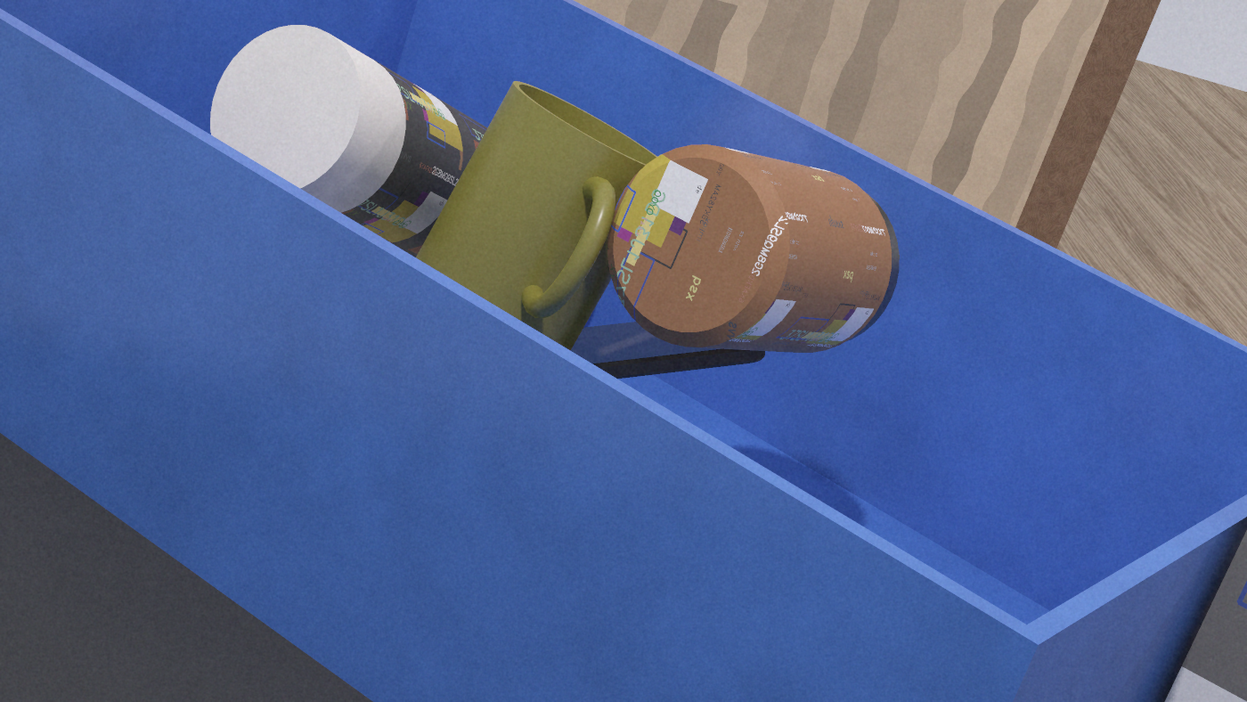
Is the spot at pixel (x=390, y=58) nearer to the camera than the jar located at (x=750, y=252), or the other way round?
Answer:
The jar located at (x=750, y=252)
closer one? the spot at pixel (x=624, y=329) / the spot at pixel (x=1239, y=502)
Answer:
The spot at pixel (x=1239, y=502)
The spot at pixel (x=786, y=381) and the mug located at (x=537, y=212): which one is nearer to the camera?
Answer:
The mug located at (x=537, y=212)
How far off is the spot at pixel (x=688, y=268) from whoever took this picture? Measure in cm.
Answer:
Approximately 97.5 centimeters
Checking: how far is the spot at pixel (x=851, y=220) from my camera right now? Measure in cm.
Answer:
Approximately 102.5 centimeters
